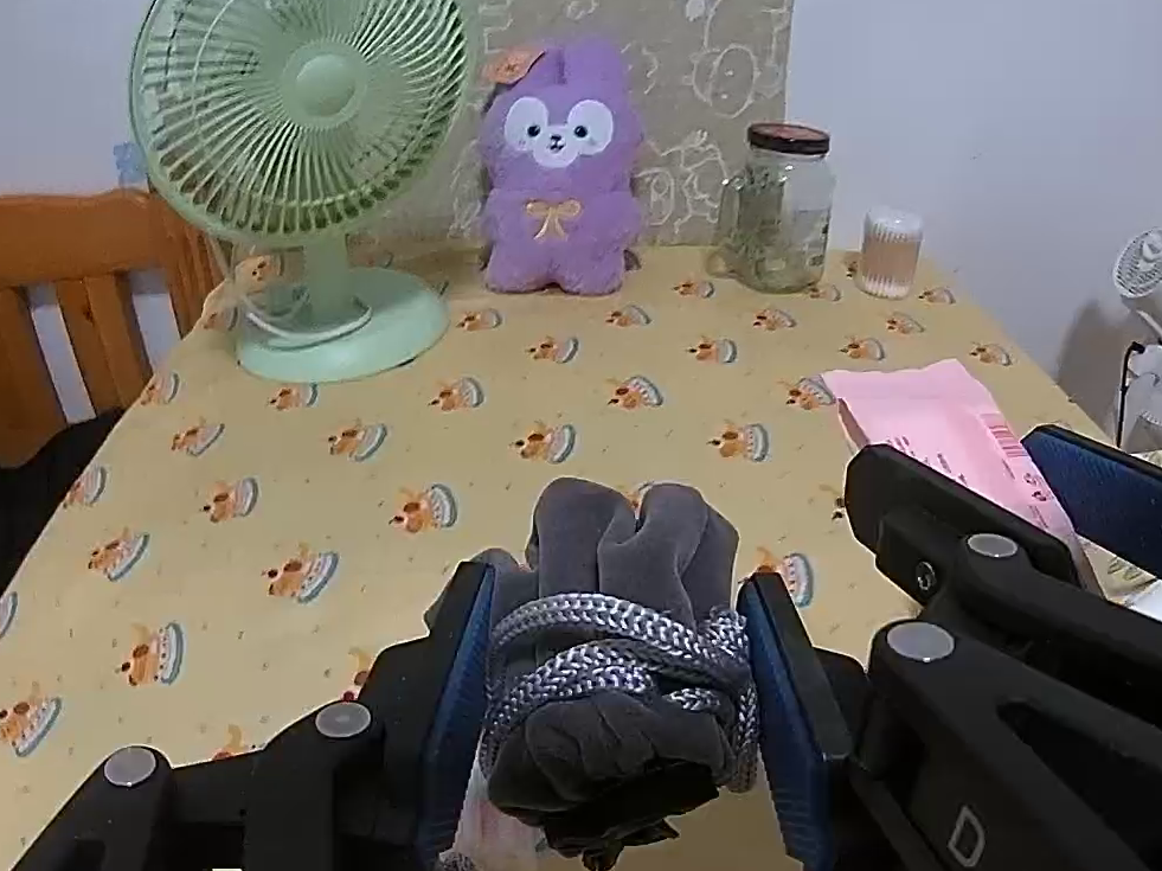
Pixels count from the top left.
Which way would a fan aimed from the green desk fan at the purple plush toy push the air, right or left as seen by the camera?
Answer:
Right.
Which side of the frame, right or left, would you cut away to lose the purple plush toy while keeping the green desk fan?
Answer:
Right.
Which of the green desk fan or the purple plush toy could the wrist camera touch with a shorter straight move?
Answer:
The green desk fan.
